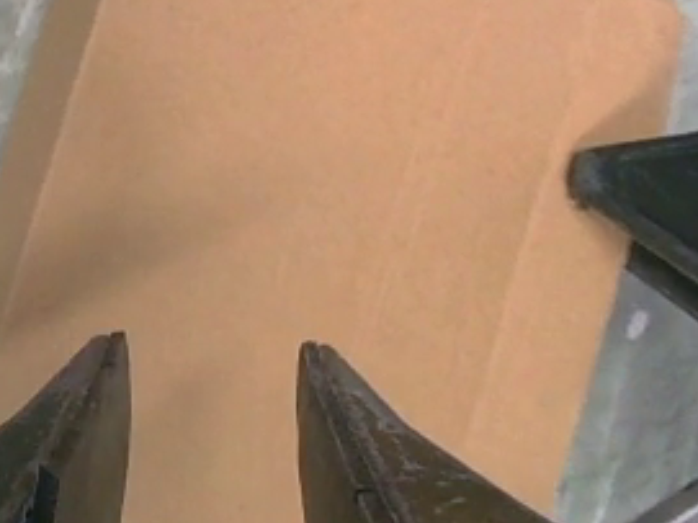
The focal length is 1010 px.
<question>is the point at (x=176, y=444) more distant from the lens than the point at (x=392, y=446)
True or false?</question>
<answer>True</answer>
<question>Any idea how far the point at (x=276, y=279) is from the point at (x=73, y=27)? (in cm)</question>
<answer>6.9</answer>
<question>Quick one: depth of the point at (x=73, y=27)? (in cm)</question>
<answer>19.4</answer>
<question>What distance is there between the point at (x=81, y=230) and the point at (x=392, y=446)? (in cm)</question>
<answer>10.6</answer>
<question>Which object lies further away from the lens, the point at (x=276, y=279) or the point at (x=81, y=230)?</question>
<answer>point at (x=276, y=279)</answer>
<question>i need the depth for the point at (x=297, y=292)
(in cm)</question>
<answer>22.6</answer>
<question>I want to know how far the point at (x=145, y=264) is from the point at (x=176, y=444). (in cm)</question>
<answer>4.0</answer>
